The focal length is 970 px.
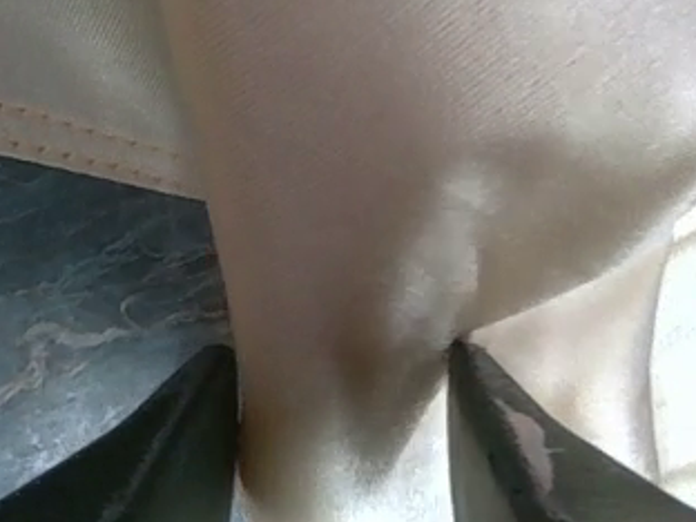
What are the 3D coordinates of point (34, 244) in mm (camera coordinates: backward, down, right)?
(-134, -2, -44)

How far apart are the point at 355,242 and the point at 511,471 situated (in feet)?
0.14

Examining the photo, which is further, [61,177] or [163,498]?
[61,177]

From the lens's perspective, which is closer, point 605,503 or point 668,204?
point 605,503

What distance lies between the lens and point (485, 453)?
4.05 inches

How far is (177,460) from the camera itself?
0.10 meters

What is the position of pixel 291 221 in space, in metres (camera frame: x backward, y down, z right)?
(-0.124, -0.005, -0.007)

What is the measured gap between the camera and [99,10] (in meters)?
0.12

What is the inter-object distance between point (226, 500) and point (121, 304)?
3.3 centimetres

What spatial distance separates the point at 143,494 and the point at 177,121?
6.1 centimetres

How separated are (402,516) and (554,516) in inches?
3.18

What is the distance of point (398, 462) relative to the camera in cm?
15.1

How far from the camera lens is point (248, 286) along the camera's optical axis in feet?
0.43

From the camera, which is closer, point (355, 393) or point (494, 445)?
point (494, 445)

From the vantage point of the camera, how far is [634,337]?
199 mm

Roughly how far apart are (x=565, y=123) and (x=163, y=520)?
0.07 metres

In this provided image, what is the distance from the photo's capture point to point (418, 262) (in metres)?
0.13

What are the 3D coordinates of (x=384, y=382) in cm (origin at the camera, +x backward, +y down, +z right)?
(-14.0, 1.8, 0.5)

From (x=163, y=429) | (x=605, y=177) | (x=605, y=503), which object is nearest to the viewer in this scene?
(x=605, y=503)

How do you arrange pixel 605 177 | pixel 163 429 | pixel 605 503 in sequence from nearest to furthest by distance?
1. pixel 605 503
2. pixel 163 429
3. pixel 605 177

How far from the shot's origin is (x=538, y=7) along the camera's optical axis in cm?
11.3

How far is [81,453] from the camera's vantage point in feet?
0.33

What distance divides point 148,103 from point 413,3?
0.04 meters
